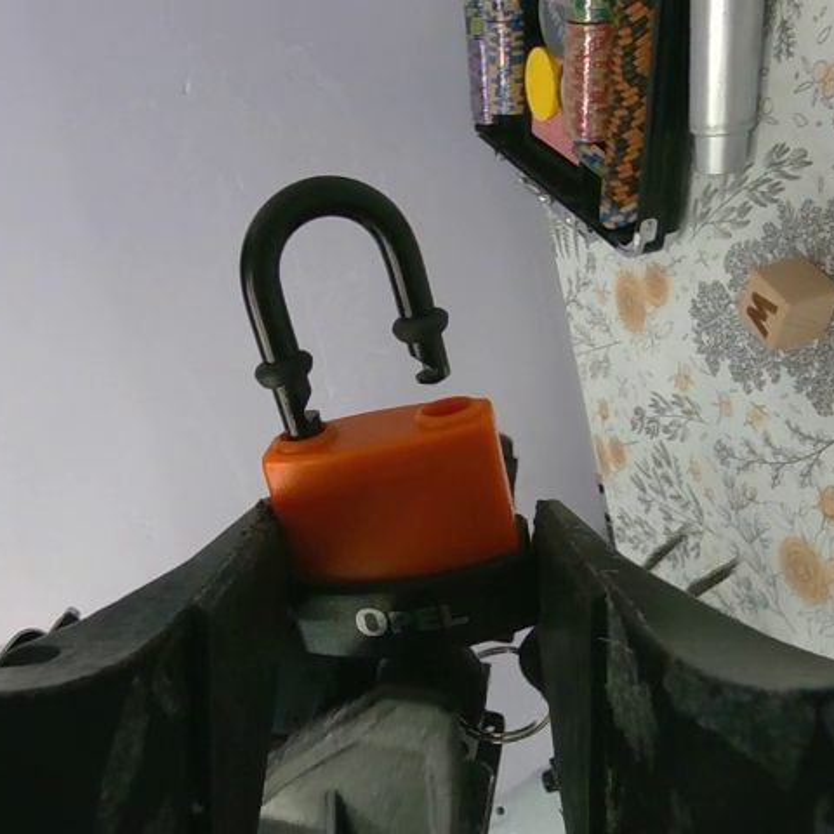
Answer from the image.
**How long is a straight line from the fingertips to the black shackle (metres)? Use a full sentence.**
From the end effector fingertips to the black shackle it is 0.063 meters.

**Fingertips to the padlock: how far (metres)? Use a full sentence.**
The gap from the gripper tips to the padlock is around 0.023 meters.

